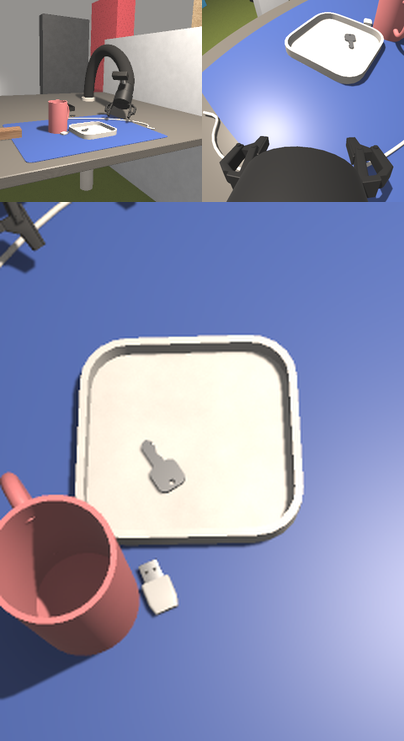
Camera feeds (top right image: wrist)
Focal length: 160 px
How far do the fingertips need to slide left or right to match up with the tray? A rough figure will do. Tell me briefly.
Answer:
I'd say 4 cm right.
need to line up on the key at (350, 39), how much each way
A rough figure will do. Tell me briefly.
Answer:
Shift 7 cm right and 11 cm up.
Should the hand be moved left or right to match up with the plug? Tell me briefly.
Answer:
Right, no doubt.
